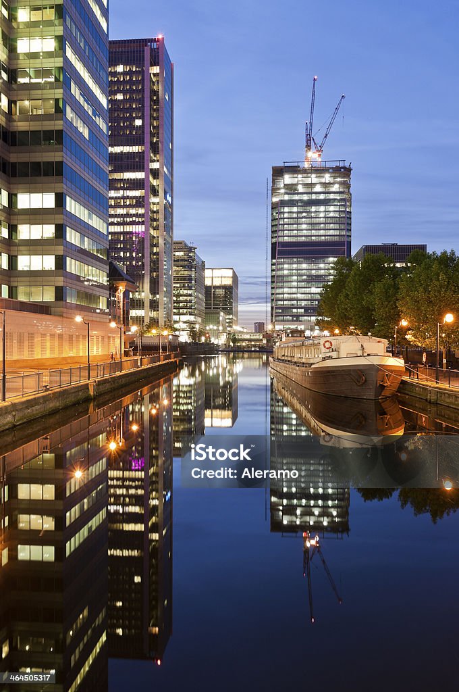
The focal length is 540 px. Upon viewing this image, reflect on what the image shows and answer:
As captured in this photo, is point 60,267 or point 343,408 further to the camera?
point 60,267

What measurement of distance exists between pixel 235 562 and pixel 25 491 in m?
6.98

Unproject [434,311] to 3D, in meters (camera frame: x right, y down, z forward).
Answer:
(19.78, -3.29, 52.53)

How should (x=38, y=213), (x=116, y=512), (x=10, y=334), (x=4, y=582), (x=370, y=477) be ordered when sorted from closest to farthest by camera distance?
(x=4, y=582) → (x=116, y=512) → (x=370, y=477) → (x=10, y=334) → (x=38, y=213)

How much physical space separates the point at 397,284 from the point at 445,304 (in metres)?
23.4

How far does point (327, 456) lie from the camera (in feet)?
64.9

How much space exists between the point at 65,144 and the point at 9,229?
1312 cm

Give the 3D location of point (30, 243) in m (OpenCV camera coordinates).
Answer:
(-25.72, -13.23, 70.38)

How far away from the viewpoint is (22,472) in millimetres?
16578

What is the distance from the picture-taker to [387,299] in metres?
72.6

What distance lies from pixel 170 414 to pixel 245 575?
23.8 metres

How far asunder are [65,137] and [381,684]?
74.7 metres

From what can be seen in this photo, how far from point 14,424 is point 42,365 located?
4077 cm

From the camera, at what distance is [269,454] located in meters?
20.8

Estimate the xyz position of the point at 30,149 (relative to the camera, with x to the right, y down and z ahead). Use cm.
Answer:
(-2565, -2530, 6994)

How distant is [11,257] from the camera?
70938mm

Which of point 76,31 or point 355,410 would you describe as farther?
point 76,31

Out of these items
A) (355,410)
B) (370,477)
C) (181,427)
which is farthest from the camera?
(355,410)

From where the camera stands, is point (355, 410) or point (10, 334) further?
point (10, 334)

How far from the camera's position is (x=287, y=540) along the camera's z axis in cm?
1145

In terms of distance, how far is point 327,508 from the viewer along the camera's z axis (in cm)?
1335

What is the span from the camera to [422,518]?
1259 centimetres

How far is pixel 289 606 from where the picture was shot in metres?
8.36
